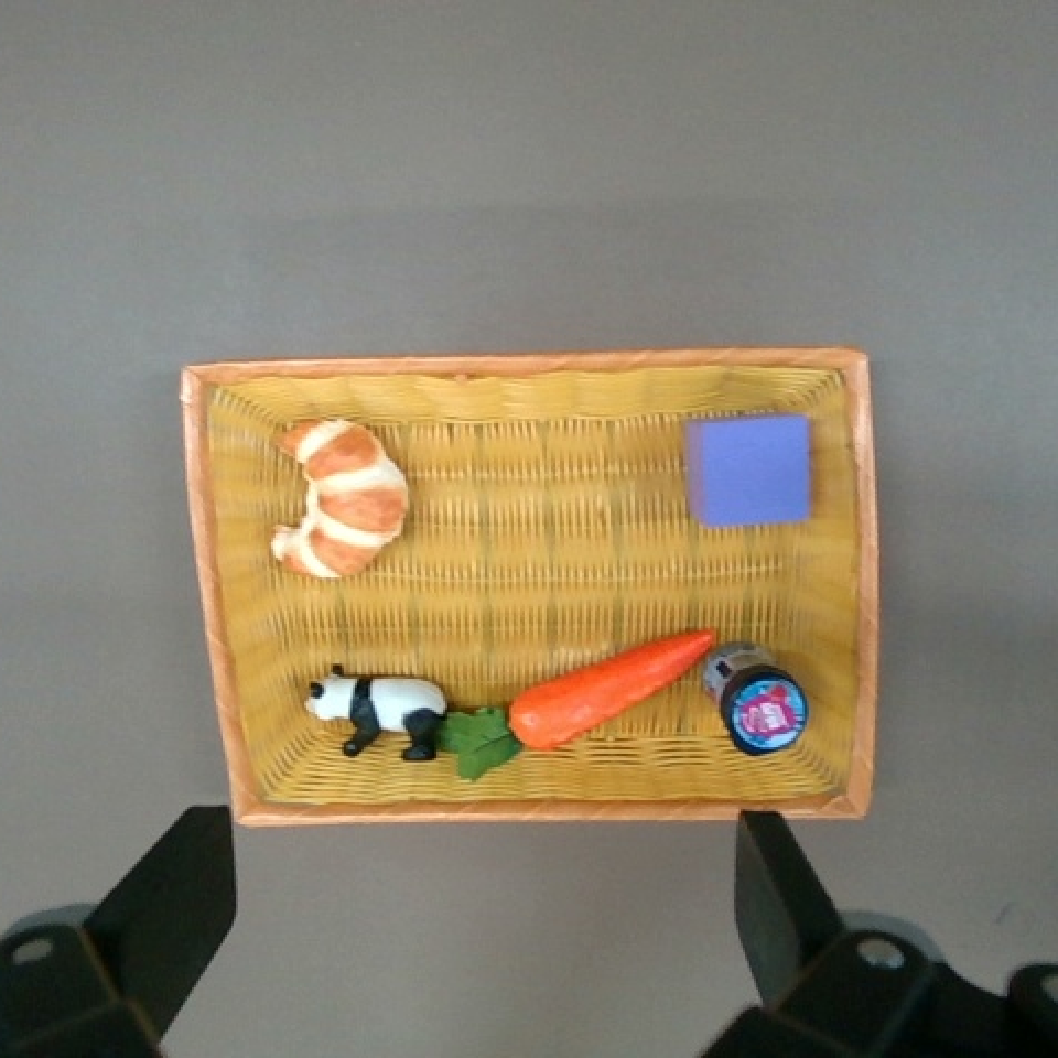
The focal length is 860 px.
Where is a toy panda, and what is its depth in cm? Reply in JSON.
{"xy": [378, 704], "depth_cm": 55.4}
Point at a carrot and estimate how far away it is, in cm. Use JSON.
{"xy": [563, 706], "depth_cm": 54.6}
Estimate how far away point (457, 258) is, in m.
0.541
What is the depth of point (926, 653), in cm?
57.6
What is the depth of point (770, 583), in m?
0.565
